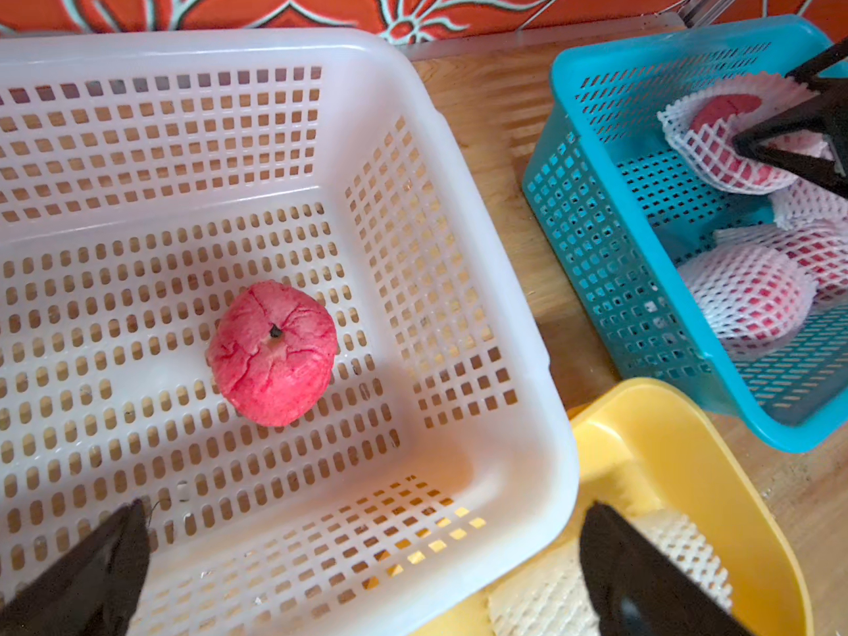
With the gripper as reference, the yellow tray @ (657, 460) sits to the right.
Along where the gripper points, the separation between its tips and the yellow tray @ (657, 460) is 158 millimetres.
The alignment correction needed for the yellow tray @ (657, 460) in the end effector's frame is 204 millimetres right and 159 millimetres down.
